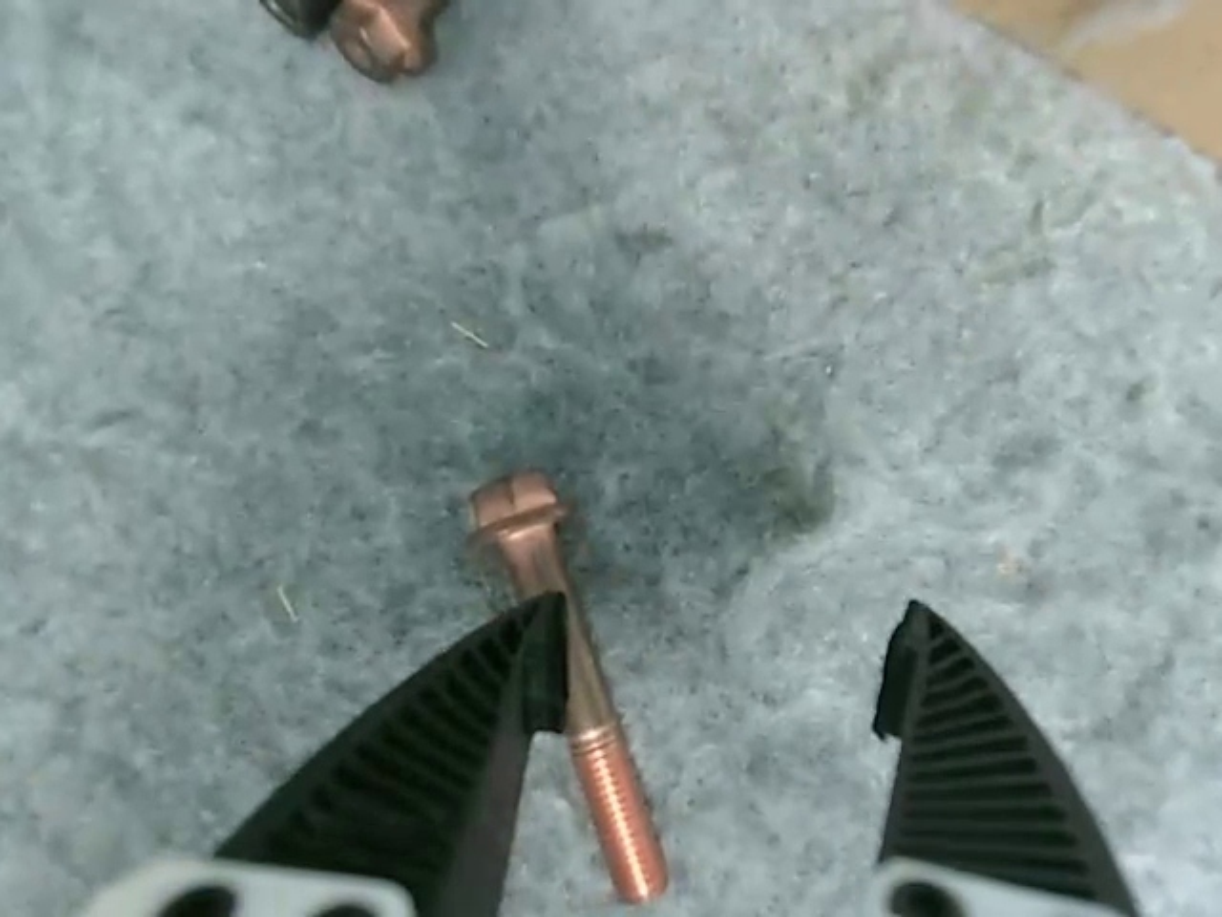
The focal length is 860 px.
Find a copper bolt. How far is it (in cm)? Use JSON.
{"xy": [384, 37], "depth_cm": 16.1}
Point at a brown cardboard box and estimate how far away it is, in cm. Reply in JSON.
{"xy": [1152, 52], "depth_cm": 16.5}
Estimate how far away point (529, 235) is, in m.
0.168
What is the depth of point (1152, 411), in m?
0.169
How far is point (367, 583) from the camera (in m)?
0.155
